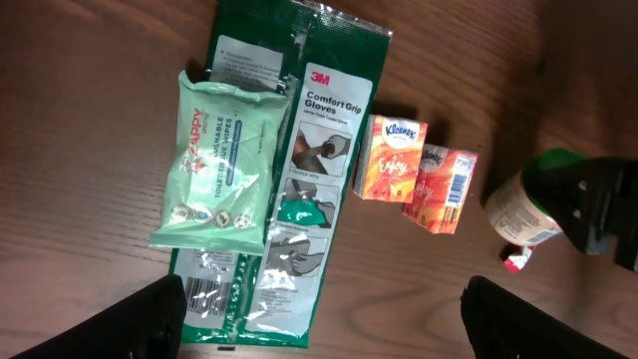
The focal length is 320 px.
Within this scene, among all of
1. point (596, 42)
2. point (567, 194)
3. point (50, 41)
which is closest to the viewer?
point (50, 41)

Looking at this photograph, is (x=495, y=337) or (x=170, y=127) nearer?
(x=495, y=337)

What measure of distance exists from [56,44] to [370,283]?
32.9 centimetres

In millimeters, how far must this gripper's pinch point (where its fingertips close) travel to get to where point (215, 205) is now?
168

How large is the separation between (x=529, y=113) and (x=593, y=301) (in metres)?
0.310

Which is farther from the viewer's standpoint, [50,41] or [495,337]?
[50,41]

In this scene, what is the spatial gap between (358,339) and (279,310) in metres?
0.109

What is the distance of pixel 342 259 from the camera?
0.321m

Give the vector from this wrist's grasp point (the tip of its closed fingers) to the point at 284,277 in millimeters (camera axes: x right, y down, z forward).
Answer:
(-33, 53, 193)

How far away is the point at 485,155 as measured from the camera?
13.54 inches

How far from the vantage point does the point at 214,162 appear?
233 mm

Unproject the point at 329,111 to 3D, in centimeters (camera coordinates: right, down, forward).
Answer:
(0.6, -5.7, 26.8)

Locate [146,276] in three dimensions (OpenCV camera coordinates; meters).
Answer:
(-0.149, 0.081, 0.271)

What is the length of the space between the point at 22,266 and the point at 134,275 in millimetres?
76

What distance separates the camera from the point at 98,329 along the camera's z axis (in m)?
0.064

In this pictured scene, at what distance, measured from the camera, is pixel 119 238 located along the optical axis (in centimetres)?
25.8

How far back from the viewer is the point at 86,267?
0.256 meters

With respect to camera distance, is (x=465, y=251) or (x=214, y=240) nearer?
(x=214, y=240)

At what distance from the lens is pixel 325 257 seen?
29.5cm

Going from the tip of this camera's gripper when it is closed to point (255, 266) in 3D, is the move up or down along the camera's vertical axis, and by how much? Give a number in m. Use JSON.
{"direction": "down", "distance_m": 0.041}

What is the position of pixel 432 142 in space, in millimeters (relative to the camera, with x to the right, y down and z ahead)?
(109, -38, 321)

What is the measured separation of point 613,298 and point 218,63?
60.5cm

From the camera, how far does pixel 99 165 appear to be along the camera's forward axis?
24.3 cm

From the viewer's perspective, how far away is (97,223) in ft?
0.825

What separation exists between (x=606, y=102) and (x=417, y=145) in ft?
0.909

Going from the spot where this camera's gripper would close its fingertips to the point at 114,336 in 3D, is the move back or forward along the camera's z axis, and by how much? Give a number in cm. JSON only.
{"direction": "back", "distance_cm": 2.8}

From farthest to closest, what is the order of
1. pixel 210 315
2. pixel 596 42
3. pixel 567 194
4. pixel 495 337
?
pixel 596 42
pixel 210 315
pixel 567 194
pixel 495 337
